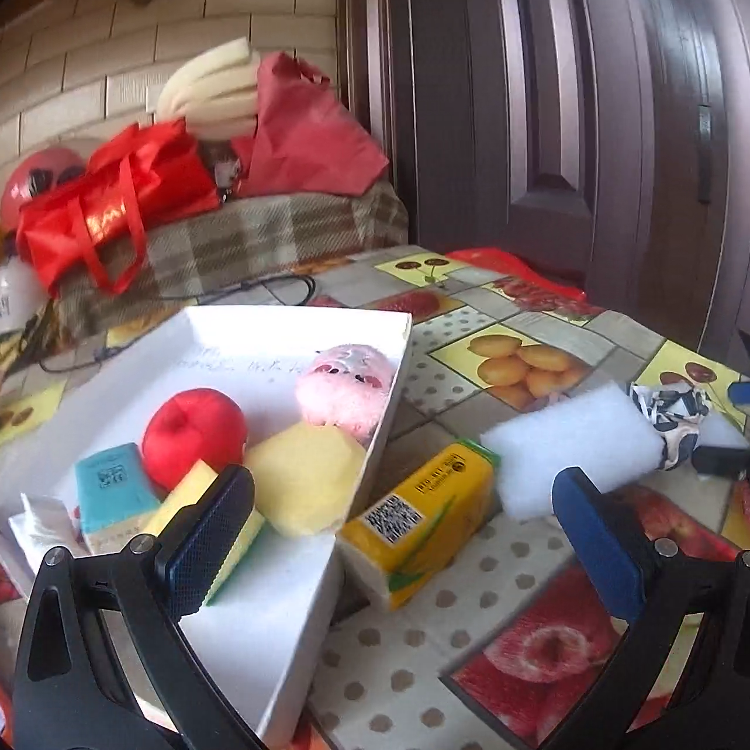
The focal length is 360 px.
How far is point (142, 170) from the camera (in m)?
0.408
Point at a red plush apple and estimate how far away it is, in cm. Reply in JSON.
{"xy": [197, 424], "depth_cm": 16.7}
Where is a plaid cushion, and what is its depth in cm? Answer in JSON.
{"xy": [246, 239], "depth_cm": 57.9}
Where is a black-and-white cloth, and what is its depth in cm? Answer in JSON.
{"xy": [675, 408], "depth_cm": 17.6}
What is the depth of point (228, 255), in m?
0.574
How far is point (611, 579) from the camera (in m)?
0.065
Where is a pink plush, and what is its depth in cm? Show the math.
Position in the image: (344, 389)
Edges: (305, 372), (385, 401)
Size in pixels = √((385 − 305)² + (401 − 372)²) = 85 px
Real size ≈ 5.2 cm
Distance = focal length × real size / size in pixels = 360 × 5.2 / 85 = 22.0 cm
